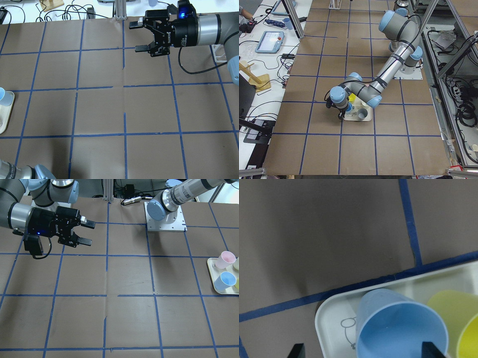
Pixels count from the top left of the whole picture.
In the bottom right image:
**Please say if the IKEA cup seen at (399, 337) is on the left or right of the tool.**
right

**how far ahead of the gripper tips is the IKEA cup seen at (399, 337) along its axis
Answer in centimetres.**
4.4 centimetres

